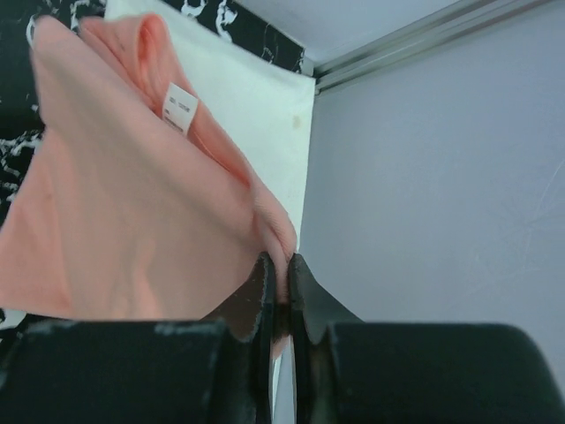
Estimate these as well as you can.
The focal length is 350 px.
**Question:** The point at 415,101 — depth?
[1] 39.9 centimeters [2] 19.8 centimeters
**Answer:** 1

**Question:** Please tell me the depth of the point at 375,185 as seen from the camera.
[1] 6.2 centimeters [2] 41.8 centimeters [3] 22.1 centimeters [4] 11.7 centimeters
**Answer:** 2

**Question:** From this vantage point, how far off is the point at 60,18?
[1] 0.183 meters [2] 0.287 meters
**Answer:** 2

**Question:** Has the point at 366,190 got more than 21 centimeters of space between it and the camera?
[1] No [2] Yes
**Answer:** 2

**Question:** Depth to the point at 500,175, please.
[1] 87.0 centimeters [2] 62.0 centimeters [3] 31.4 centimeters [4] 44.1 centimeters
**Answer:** 3

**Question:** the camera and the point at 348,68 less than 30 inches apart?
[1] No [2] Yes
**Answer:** 2

